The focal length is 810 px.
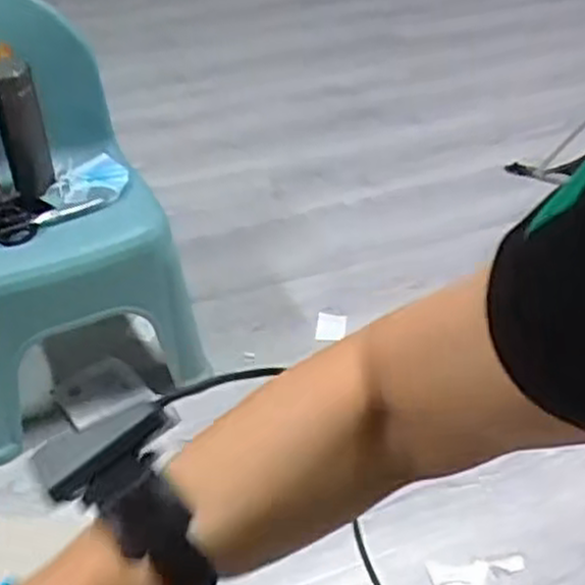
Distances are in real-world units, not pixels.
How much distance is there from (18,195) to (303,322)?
556mm

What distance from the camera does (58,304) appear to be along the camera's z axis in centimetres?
114.8

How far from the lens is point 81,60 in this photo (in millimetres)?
1192

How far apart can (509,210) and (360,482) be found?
1576 millimetres

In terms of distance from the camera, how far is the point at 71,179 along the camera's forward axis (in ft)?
4.070

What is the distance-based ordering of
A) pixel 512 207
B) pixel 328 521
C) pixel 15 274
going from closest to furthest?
pixel 328 521, pixel 15 274, pixel 512 207

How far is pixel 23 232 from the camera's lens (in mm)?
1152

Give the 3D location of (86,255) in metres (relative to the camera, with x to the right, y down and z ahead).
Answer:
(-0.290, -0.052, 1.126)

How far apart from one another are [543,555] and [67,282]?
77.3 centimetres

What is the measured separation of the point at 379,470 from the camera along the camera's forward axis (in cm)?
37.3

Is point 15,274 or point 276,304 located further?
point 276,304

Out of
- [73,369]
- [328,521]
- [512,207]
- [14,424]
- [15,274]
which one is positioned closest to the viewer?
[328,521]

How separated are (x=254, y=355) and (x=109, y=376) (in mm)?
260

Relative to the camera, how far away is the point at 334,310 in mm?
1526

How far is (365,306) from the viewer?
1.524 m

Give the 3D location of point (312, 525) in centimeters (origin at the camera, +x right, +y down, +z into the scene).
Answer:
(0.9, 11.0, 37.8)

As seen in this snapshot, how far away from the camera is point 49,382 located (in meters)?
1.356

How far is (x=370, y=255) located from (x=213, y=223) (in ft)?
1.140

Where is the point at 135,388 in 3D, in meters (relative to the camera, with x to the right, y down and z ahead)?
(-0.267, 0.163, 1.355)

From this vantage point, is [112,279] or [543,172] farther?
[543,172]

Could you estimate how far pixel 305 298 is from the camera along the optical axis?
1.560 m

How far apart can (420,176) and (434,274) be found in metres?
0.418

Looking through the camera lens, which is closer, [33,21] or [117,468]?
[117,468]
